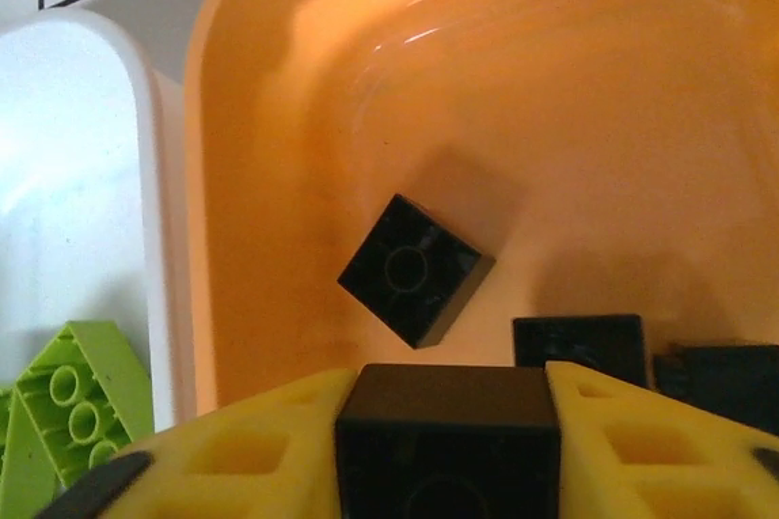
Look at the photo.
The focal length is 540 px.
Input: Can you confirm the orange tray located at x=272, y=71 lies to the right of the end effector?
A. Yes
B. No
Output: B.
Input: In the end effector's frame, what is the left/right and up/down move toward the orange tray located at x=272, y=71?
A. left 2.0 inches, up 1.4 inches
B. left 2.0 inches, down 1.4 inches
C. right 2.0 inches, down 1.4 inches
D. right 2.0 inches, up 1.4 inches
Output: A.
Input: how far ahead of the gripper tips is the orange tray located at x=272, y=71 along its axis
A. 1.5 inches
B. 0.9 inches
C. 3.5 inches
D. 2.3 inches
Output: C.
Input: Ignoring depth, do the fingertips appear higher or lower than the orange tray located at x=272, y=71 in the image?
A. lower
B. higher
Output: A.
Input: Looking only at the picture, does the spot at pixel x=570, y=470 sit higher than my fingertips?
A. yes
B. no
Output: B.
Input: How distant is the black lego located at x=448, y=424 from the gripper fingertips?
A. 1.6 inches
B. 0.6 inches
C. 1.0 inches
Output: C.
